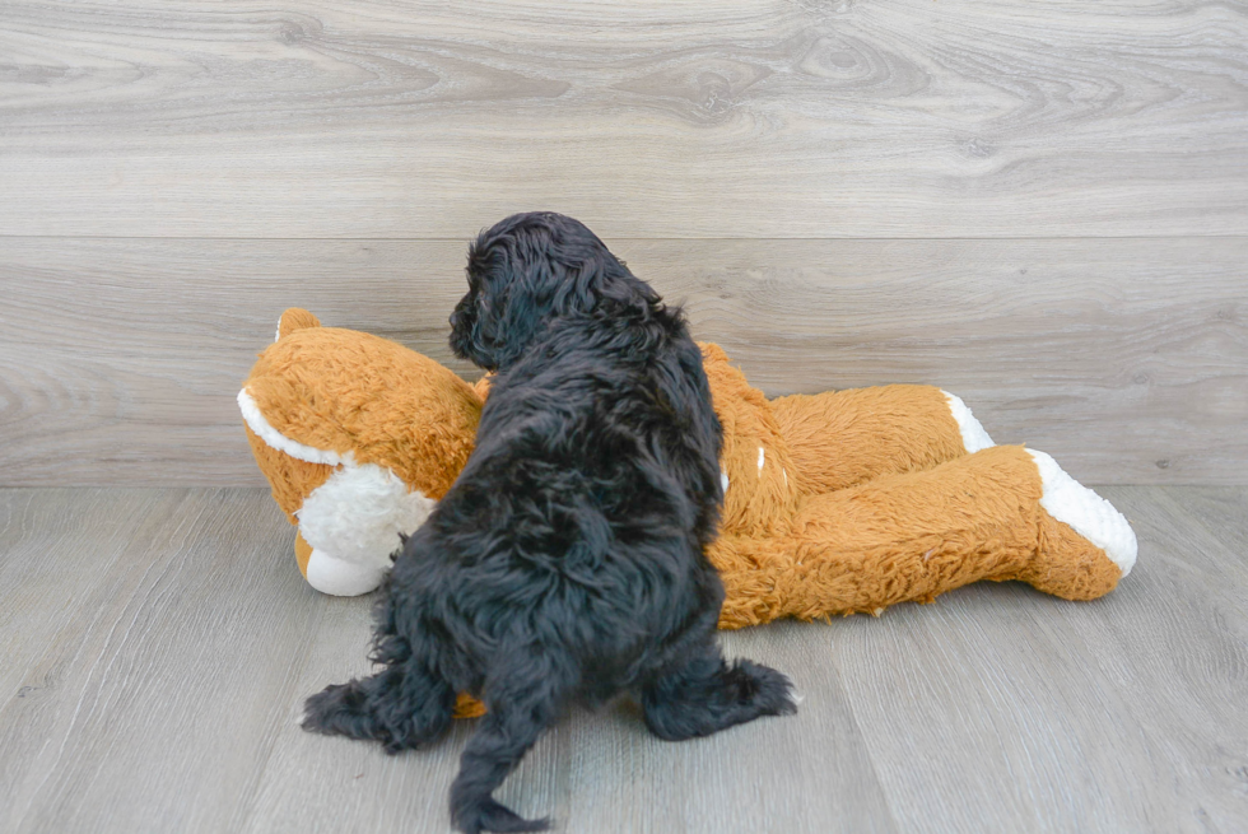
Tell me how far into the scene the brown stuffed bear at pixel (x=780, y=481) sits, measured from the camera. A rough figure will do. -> 35 inches
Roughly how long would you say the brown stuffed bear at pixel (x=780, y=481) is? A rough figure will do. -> 27 inches
